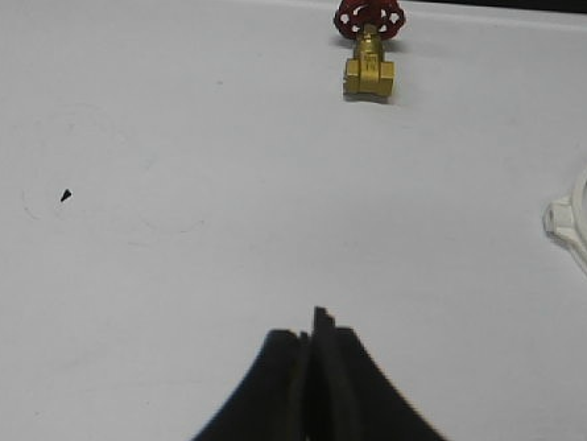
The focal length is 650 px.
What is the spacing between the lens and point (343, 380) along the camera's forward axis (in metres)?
0.097

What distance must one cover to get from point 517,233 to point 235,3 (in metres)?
0.290

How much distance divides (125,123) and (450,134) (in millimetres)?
224

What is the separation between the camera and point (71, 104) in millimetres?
448

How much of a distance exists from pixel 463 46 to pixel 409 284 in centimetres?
23.1

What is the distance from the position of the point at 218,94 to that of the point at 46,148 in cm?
12.1

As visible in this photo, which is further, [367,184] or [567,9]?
[567,9]

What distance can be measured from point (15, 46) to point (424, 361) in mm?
364

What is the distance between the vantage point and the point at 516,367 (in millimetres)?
348

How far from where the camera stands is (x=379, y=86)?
45.6 cm

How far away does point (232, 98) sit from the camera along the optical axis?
462 millimetres

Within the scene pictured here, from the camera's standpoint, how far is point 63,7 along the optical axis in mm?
510

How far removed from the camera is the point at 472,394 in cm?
33.8

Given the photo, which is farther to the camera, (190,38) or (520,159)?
(190,38)

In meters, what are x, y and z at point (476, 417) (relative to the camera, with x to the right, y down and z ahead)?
(0.094, 0.101, 0.331)

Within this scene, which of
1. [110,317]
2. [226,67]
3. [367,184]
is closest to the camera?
[110,317]

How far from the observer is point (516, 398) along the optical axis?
338 mm

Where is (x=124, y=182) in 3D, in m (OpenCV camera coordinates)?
(-0.106, -0.024, 0.410)

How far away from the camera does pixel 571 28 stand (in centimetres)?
53.2

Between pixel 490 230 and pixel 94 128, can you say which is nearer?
pixel 490 230

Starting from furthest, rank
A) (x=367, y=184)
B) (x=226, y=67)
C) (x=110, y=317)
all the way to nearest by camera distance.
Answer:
1. (x=226, y=67)
2. (x=367, y=184)
3. (x=110, y=317)

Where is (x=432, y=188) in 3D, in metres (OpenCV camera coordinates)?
(0.091, -0.021, 0.422)

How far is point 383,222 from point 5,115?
26.0cm
